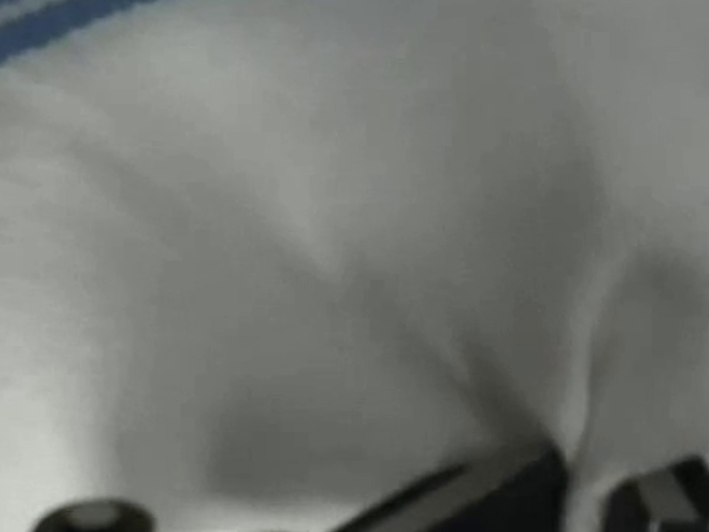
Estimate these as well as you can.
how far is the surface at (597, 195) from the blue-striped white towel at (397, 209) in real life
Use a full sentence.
The distance of the blue-striped white towel at (397, 209) from the surface at (597, 195) is about 2.3 cm.
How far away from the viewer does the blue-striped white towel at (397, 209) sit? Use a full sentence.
The blue-striped white towel at (397, 209) has a depth from the camera of 15.7 cm.
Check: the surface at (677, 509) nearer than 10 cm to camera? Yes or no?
No.
